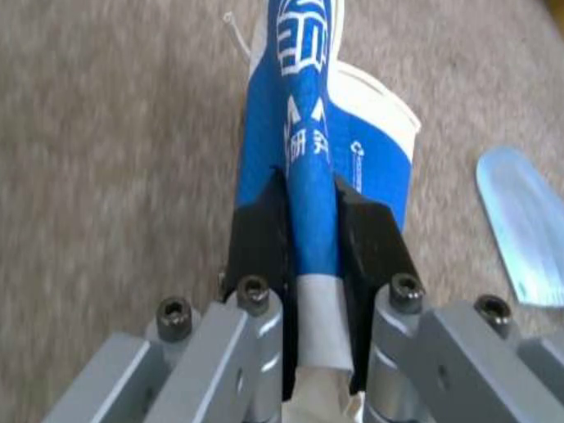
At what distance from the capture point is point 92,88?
0.506 feet

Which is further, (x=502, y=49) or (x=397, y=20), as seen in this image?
(x=502, y=49)

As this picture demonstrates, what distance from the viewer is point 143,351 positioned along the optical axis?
74 millimetres

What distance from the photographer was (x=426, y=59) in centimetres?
34.5

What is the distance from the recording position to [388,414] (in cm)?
9.0

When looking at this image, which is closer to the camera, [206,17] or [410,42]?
[206,17]

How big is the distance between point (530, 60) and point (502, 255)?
0.348 m

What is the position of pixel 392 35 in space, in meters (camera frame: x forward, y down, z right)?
(0.326, -0.109, 0.090)

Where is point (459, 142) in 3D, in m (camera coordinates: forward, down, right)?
(0.317, -0.041, 0.140)

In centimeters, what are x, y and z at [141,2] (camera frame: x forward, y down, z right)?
(18.6, -7.5, -6.8)

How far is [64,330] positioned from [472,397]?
0.111m

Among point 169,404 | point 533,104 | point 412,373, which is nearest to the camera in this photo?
point 169,404

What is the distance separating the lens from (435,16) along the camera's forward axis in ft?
1.306

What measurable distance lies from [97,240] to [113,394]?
0.078m

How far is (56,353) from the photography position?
115 millimetres

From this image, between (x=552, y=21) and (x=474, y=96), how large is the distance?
1.504 ft

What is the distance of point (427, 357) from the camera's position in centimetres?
7.7

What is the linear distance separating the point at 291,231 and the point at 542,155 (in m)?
0.396

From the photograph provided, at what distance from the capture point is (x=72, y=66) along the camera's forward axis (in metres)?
0.153

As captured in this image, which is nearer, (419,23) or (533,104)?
(419,23)

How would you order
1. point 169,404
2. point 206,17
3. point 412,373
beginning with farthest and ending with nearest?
point 206,17
point 412,373
point 169,404

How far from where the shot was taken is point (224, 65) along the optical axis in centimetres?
20.2

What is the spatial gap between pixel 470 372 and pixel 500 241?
0.804 feet
